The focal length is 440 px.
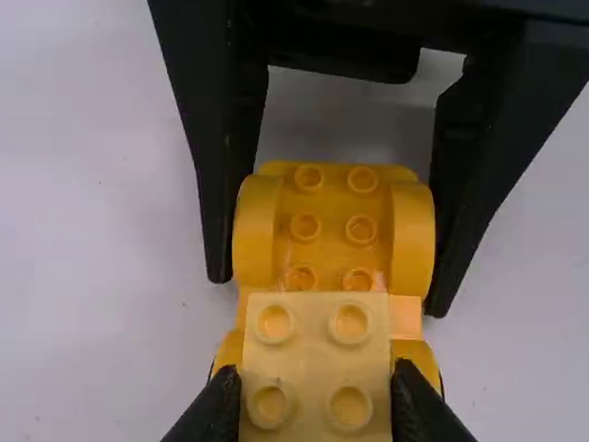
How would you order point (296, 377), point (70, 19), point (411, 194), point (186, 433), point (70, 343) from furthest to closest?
point (70, 19)
point (70, 343)
point (411, 194)
point (296, 377)
point (186, 433)

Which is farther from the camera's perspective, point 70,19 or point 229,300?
point 70,19

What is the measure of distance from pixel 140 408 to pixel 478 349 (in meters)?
0.104

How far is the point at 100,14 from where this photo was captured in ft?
0.649

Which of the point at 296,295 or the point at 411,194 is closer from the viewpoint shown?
the point at 296,295

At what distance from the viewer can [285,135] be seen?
6.57 inches

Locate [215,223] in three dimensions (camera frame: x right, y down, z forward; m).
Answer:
(-0.021, 0.001, 0.121)

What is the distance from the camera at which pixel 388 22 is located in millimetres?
109

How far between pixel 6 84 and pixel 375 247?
167mm

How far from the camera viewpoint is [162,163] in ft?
0.543

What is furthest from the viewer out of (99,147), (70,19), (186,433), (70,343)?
(70,19)

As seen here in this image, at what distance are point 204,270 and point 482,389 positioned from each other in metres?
0.095

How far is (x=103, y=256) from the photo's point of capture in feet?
0.499

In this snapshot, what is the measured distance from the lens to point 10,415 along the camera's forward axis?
0.438ft

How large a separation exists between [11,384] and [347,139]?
5.40 inches

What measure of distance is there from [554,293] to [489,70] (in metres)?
0.077

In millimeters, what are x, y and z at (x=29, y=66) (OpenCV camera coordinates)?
(-111, -65, 188)

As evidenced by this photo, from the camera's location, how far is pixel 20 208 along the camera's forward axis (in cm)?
16.2

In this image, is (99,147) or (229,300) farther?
(99,147)

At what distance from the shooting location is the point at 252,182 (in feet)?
0.406

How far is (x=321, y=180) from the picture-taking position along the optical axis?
128 mm

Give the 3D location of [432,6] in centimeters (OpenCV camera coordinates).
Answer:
(3.1, -4.7, 9.6)

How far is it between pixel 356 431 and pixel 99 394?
0.091 metres
